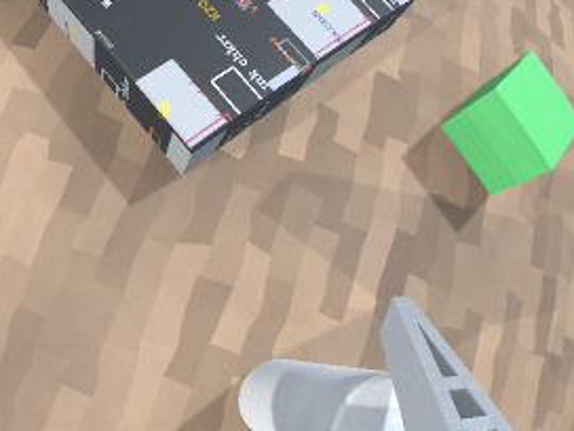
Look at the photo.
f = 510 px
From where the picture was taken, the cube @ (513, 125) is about 18.6 cm away.
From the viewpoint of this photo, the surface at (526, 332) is 21.1 cm away.
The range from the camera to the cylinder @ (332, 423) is 9.5 cm.
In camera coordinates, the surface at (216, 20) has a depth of 16.4 cm.
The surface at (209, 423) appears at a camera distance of 15.8 cm.
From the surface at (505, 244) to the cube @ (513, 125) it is 5.7 cm.
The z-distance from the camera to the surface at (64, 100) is 16.6 cm.
